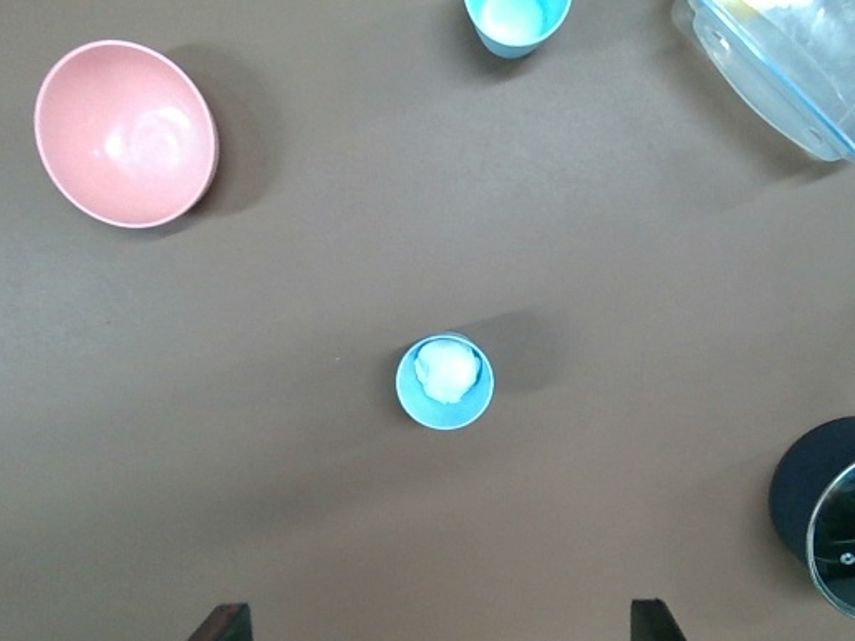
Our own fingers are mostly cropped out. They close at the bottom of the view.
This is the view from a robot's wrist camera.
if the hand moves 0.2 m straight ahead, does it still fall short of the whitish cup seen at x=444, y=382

Yes

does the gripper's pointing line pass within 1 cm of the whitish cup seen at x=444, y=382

No

